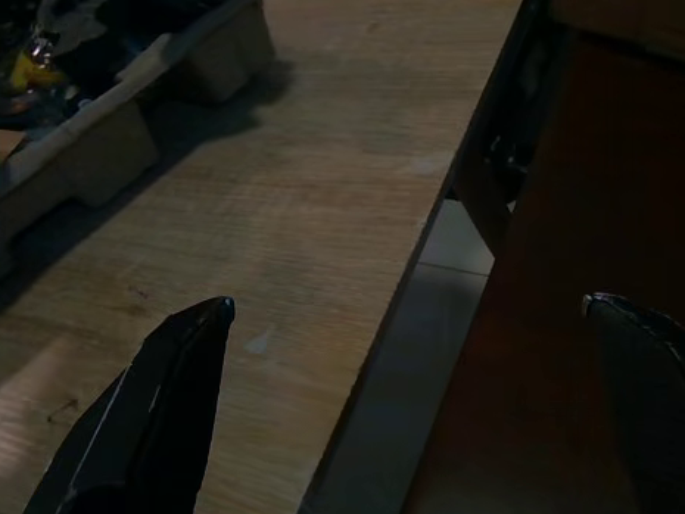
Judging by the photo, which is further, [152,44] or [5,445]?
[152,44]

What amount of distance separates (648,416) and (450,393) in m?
0.115

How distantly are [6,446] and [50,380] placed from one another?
0.027 metres

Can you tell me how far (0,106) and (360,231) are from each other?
20.1 centimetres

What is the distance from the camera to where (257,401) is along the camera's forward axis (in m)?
0.202

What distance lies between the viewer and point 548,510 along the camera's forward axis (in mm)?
162

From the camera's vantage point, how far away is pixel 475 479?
174 millimetres

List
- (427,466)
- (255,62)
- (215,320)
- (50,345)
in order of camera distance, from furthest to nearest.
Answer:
(255,62) > (50,345) > (427,466) > (215,320)

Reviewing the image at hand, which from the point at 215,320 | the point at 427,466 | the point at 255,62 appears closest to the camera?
the point at 215,320

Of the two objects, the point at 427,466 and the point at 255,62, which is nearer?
the point at 427,466

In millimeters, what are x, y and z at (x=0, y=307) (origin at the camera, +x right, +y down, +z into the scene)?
(-154, 22, 275)

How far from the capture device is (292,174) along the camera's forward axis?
29.9 cm

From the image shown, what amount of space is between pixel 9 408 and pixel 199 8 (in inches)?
8.08

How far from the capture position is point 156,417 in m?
0.075

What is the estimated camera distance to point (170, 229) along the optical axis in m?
0.289

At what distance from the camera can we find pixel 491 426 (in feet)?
0.607

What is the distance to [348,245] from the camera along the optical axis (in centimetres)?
24.9

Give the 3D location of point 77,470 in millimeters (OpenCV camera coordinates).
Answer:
(-29, 24, 68)

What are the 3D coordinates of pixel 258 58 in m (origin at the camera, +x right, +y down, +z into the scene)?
(-0.050, -0.118, 0.349)

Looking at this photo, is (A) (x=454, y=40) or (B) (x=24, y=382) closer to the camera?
(B) (x=24, y=382)

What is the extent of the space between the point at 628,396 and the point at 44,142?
0.255 metres

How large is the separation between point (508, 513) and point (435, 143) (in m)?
0.175

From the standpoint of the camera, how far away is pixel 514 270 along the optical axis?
231 mm
